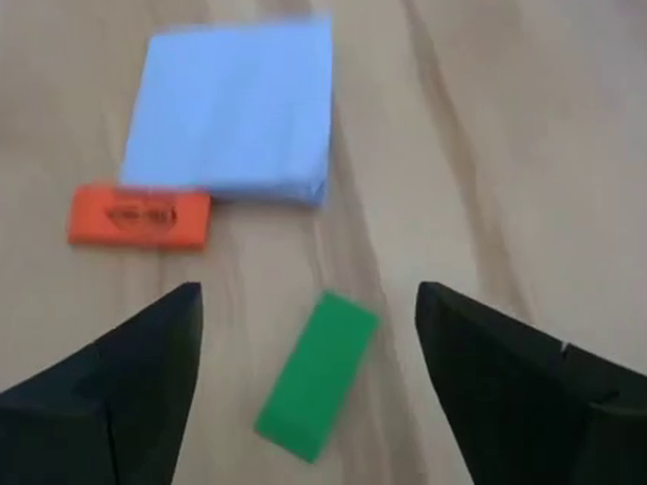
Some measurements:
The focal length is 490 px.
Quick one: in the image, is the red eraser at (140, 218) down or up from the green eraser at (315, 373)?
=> Up.
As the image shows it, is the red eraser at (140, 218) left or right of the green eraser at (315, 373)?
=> Left.
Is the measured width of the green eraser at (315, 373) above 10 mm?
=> Yes.
